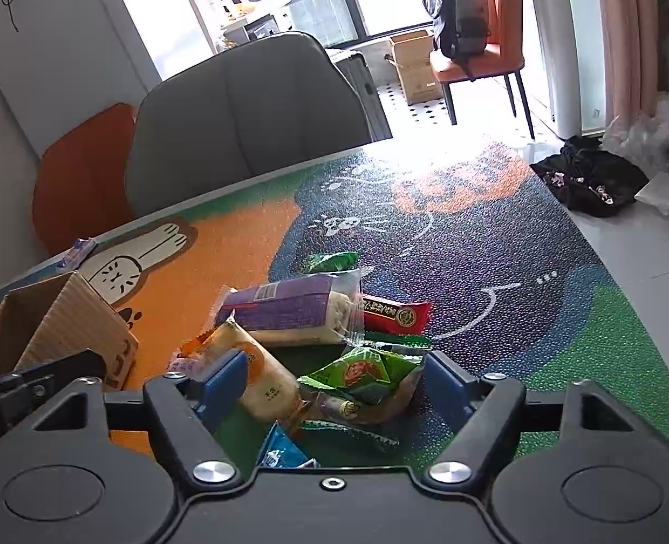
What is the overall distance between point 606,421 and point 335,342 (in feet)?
0.661

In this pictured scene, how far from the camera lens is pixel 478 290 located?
28.3 cm

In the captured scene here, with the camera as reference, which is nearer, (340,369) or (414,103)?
(340,369)

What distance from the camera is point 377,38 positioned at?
2.793m

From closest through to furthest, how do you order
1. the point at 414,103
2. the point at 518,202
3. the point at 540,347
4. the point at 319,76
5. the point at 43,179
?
the point at 540,347
the point at 518,202
the point at 319,76
the point at 43,179
the point at 414,103

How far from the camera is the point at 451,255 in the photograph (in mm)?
318

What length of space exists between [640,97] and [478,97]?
3.625 ft

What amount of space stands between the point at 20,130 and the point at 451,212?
1297 mm

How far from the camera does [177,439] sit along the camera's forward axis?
6.6cm

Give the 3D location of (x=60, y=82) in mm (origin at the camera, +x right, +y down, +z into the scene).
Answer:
(-759, -517, 835)

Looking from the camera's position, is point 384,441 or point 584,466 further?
point 384,441

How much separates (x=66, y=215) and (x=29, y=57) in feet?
1.598

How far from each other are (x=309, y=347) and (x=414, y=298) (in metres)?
0.086

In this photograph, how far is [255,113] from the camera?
0.685 metres

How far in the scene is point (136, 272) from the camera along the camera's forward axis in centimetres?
47.0

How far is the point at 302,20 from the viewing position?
2690 mm

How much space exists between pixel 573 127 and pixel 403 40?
1.236 meters

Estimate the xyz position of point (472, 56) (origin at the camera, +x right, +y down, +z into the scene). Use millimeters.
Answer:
(616, -955, 1538)

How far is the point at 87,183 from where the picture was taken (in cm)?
90.4

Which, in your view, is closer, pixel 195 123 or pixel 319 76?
pixel 319 76

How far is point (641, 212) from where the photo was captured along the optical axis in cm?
119.3

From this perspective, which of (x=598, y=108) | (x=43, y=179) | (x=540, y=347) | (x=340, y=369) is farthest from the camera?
(x=598, y=108)

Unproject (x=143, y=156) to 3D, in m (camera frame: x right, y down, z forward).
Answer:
(-0.365, -0.220, 0.689)
